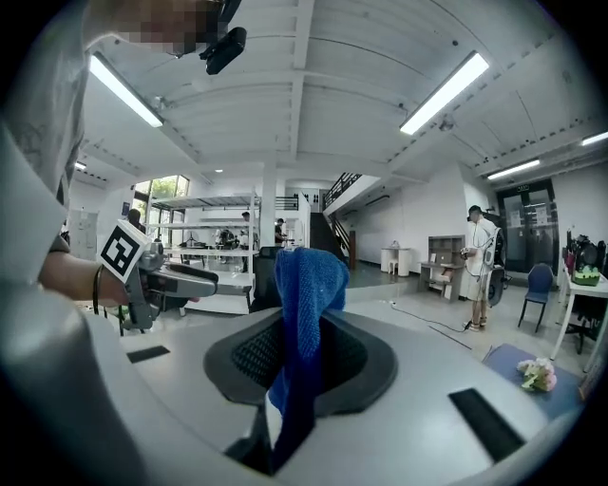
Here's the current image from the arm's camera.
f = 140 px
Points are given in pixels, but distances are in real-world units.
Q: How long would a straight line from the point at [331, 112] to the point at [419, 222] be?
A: 3.35 metres
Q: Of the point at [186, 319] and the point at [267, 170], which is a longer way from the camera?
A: the point at [267, 170]
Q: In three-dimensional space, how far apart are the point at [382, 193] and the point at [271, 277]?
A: 4.43 metres
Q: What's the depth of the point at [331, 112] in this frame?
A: 1.55 metres
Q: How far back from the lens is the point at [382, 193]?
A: 4.37 metres
